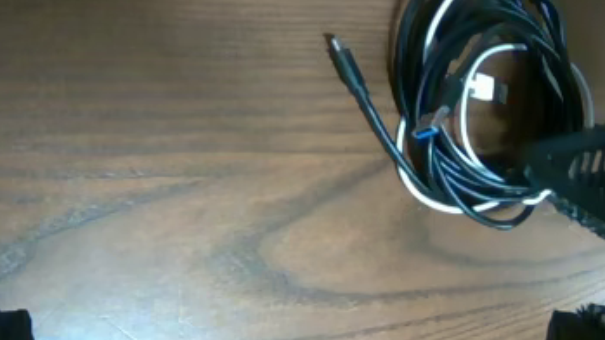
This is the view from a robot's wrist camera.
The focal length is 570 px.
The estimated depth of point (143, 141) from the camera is 24 centimetres.
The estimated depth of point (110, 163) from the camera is 23 centimetres.
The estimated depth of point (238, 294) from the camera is 26 centimetres.
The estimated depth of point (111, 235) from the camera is 23 centimetres.
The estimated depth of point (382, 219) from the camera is 30 centimetres.
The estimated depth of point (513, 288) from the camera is 33 centimetres.
